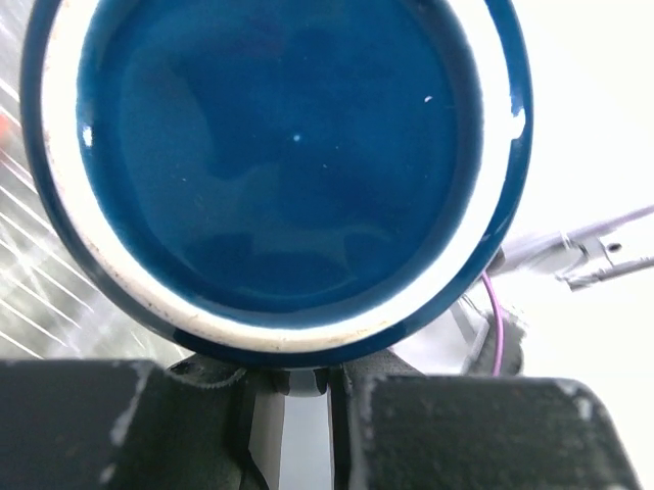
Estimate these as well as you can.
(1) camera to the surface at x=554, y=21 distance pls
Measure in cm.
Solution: 66.1 cm from the camera.
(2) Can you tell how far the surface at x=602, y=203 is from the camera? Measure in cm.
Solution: It's about 84.2 cm away.
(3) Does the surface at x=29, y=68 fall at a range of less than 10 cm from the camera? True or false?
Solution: true
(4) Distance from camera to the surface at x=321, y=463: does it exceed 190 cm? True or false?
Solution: false
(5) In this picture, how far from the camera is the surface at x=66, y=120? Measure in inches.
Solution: Close to 2.8 in.
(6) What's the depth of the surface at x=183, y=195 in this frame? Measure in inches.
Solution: I'd say 3.0 in.
